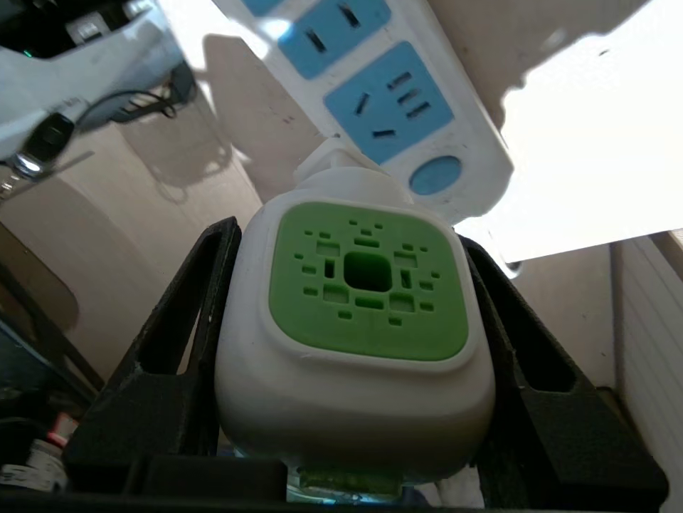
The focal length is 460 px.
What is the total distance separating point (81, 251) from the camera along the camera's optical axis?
3.604ft

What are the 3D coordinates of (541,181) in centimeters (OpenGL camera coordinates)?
(10.8, 4.0, -25.8)

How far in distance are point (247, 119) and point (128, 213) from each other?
36.18 inches

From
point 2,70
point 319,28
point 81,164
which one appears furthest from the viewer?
point 81,164

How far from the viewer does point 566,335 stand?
1.480 metres

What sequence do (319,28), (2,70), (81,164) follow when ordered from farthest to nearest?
(81,164)
(2,70)
(319,28)

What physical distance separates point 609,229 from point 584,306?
4.283 feet

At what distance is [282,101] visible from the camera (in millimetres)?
235

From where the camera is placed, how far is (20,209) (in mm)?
1020

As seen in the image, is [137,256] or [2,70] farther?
[137,256]

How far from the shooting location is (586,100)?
0.773ft

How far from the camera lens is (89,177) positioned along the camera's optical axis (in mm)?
984

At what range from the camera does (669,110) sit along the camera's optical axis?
23.9cm

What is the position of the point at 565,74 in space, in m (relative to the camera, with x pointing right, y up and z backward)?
(0.106, 0.086, -0.228)

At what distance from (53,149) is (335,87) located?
0.271m

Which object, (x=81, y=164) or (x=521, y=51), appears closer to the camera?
(x=521, y=51)

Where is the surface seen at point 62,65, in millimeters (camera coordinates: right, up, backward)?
(-417, 286, -658)

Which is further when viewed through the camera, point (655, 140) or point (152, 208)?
point (152, 208)

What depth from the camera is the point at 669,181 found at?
26.0 cm

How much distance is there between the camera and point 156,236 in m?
1.087

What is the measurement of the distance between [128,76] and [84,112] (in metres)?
0.089

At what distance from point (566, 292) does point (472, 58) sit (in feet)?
4.378
